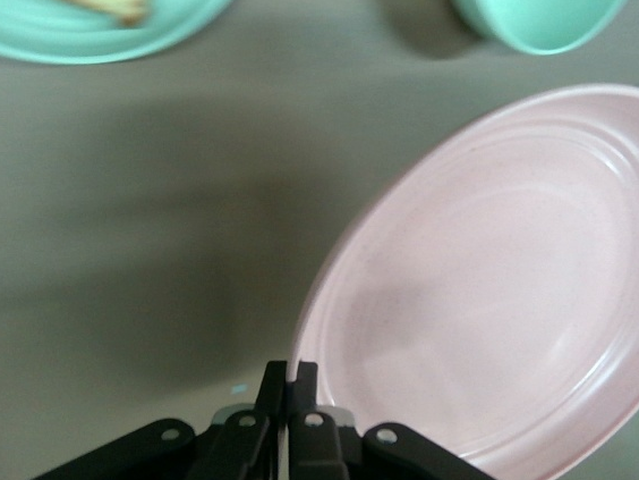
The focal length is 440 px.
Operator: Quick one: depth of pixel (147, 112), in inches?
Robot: 9.7
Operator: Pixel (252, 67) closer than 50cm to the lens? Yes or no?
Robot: yes
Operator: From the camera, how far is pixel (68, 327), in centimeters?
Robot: 27.4
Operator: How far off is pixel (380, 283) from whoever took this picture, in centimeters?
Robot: 16.1
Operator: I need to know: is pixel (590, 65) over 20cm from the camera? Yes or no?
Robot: yes
